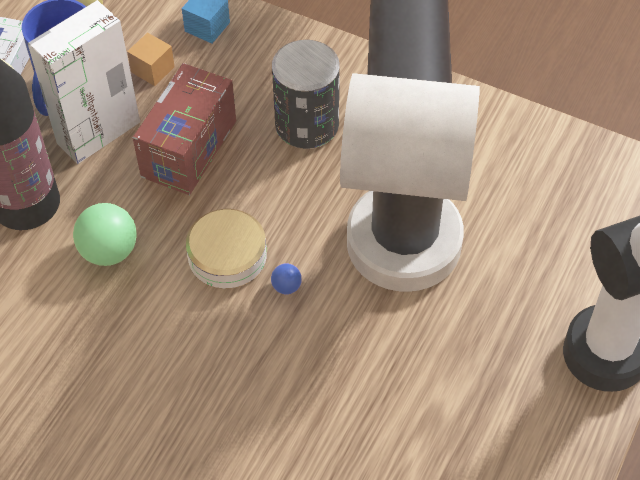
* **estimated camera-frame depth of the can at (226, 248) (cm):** 133
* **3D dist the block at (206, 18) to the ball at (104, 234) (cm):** 34
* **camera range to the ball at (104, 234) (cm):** 131
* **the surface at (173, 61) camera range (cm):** 151
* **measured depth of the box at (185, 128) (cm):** 137
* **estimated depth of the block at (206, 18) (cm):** 150
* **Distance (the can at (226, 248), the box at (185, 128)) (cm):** 14
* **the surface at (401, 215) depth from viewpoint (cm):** 127
